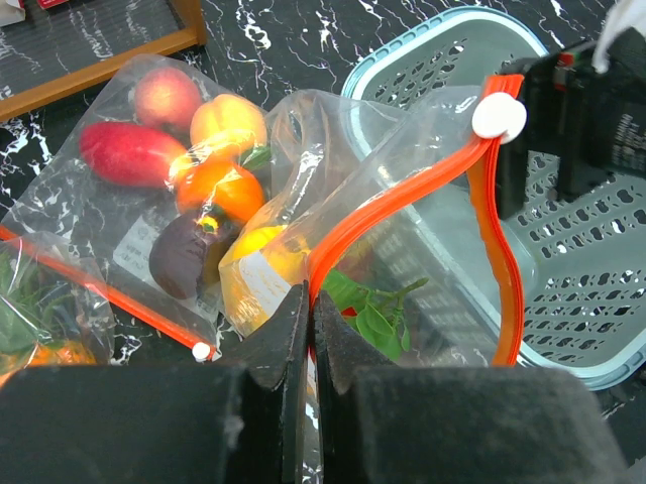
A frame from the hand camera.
- What's the distance from my viewpoint to the point at column 613, row 397?
- around 439 millimeters
- From the camera's point of view, which is nearer: the point at column 36, row 462 or the point at column 109, row 190?
- the point at column 36, row 462
- Kindly provide the distance between the point at column 439, row 216 and the point at column 36, row 462.
- around 465 millimeters
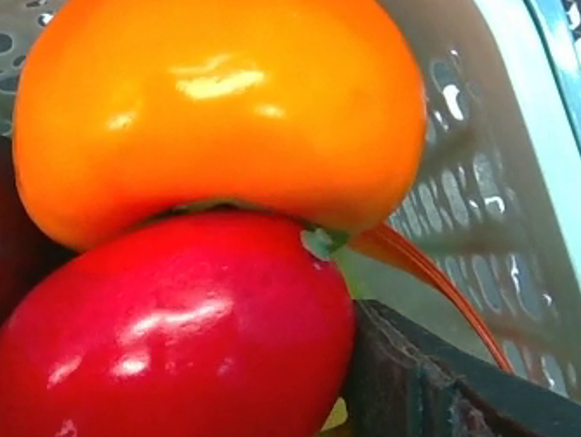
- What's the distance from my viewpoint to the point at column 49, row 368?
- around 112 millimeters
- From the camera's point of view, which is nearer: the point at column 517, row 241 or the point at column 345, row 110?
- the point at column 345, row 110
- Kindly provide the distance between the point at column 199, row 124 and the point at column 345, row 110.
- around 25 millimeters
